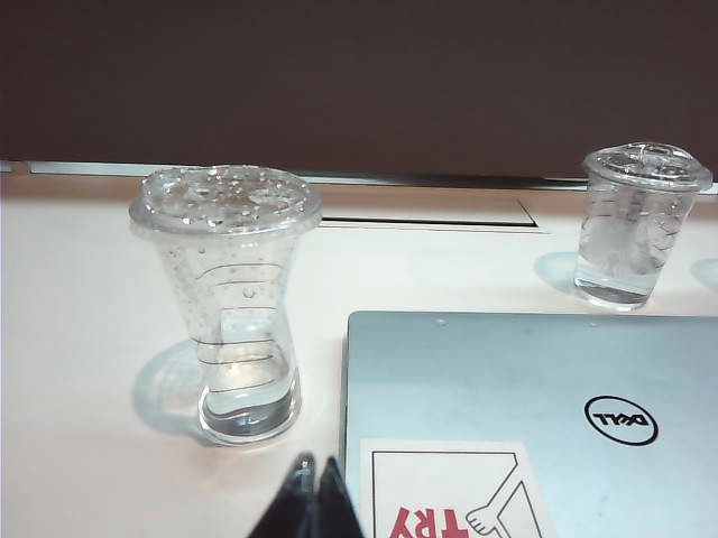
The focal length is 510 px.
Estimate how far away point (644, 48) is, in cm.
63.1
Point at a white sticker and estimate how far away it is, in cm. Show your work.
Pixel: (424, 488)
Endpoints: (361, 488), (537, 488)
Apparent size = 537 - 361 = 176 px
Real size ≈ 9.0 cm
Depth = focal length * real size / apparent size = 510 * 9.0 / 176 = 26.1 cm
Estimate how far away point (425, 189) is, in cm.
72.4
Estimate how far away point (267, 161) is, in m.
0.713
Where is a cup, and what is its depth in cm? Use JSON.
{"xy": [226, 226], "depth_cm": 22.8}
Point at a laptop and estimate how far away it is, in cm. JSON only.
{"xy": [607, 398], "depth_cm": 32.4}
